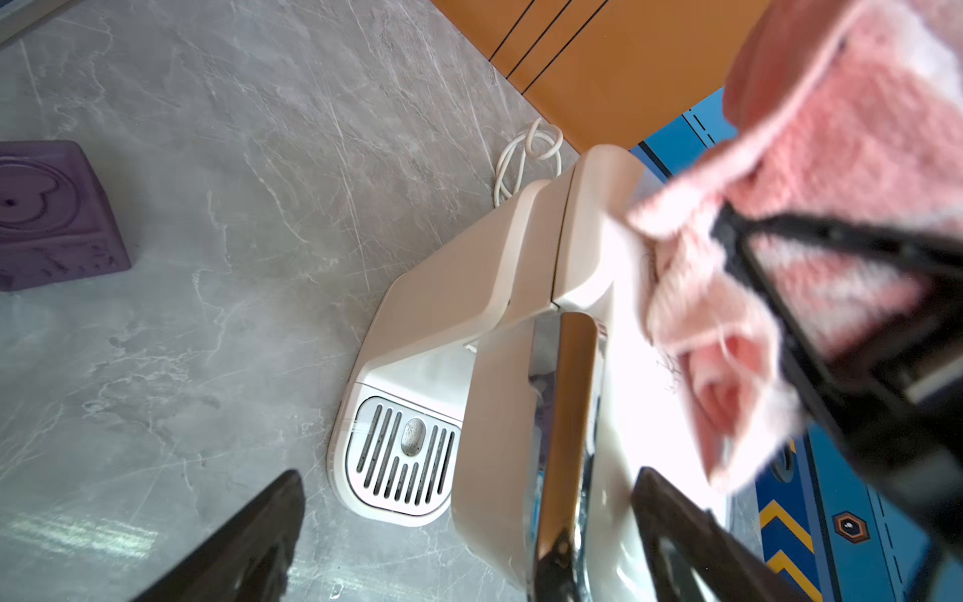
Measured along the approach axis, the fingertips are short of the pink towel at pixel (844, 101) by four centimetres.
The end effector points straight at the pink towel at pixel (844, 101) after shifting ten centimetres to the right and nine centimetres up.
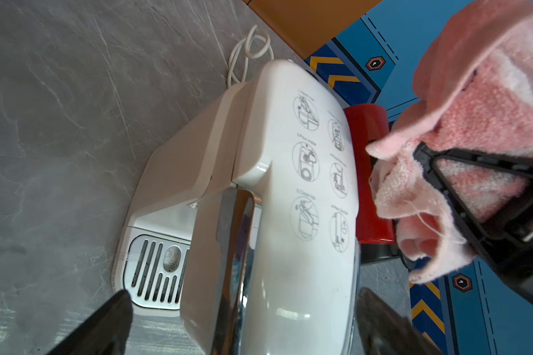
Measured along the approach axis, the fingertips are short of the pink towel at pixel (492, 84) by seven centimetres.
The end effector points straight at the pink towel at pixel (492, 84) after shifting thirteen centimetres to the right and seven centimetres up.
